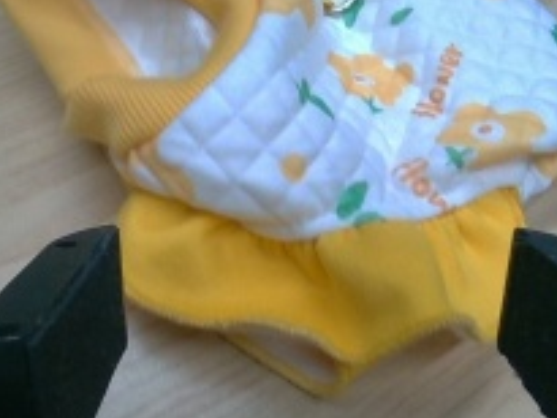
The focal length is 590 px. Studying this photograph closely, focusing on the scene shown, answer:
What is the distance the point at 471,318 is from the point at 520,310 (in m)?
0.031

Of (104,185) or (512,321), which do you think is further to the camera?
(104,185)

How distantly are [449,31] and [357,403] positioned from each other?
12.1cm

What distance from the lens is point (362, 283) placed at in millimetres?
134

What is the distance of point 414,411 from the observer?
14.7 centimetres

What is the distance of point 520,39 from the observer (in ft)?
0.619

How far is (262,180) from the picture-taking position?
0.468ft

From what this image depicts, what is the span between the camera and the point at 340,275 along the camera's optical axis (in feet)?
0.457

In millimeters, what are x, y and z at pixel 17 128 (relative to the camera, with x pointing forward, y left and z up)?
(184, 83, 25)

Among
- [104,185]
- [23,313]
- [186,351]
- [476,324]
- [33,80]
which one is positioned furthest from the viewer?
[33,80]

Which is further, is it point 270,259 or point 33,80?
point 33,80

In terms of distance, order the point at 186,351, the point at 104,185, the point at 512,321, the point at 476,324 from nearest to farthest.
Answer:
the point at 512,321 → the point at 476,324 → the point at 186,351 → the point at 104,185

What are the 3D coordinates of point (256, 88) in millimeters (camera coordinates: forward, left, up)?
(145, 5, 29)

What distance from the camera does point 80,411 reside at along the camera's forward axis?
0.077 meters

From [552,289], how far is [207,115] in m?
0.086

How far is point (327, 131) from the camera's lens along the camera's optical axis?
15.2 centimetres

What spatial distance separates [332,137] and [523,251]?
0.224 feet

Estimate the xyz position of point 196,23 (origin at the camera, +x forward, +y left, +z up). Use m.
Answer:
(0.179, 0.025, 0.056)

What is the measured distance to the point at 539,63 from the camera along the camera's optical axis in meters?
0.184

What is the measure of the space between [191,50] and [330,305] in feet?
0.294

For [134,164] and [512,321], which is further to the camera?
[134,164]

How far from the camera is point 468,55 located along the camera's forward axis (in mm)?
188
